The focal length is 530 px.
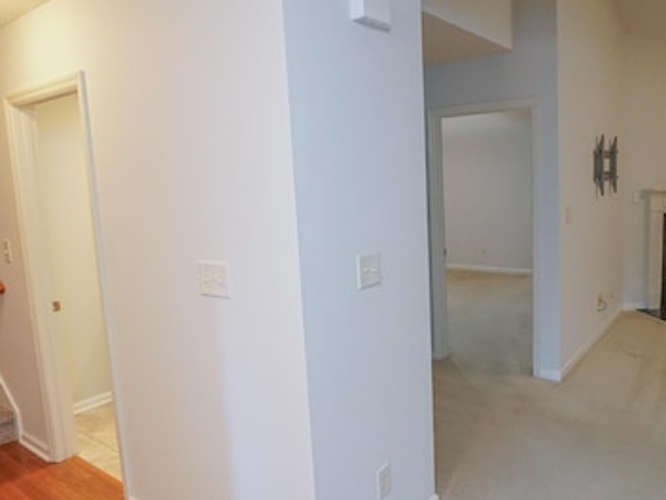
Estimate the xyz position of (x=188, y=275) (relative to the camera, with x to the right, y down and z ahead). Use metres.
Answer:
(-0.51, 0.09, 2.02)

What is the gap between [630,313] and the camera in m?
5.08

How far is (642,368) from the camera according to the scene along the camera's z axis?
366cm

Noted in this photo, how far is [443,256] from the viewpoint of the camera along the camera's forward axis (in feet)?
13.9

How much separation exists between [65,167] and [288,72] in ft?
8.44

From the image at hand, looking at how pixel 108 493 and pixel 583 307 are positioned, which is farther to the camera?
pixel 583 307

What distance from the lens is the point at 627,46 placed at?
16.6 ft

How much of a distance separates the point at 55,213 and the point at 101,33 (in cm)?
177

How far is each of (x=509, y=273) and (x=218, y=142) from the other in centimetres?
680

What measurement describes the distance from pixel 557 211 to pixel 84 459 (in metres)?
3.26

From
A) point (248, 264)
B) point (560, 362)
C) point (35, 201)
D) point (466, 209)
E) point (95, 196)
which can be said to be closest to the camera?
point (248, 264)

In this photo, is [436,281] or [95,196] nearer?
[95,196]

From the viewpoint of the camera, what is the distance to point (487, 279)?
7.59m

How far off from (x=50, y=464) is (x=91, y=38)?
2252 millimetres

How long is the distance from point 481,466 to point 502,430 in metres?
0.42

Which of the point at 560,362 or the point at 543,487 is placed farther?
the point at 560,362

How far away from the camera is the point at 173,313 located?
212 cm

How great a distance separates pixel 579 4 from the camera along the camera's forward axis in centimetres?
373

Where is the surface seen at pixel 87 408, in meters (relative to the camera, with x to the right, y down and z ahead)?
(-1.60, 1.06, 3.81)

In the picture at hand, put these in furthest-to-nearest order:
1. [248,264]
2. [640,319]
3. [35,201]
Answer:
[640,319] → [35,201] → [248,264]

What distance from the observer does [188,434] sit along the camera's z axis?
2170 mm

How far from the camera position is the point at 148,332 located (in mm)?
2256

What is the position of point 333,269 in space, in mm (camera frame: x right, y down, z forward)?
(15, 65, 1738)
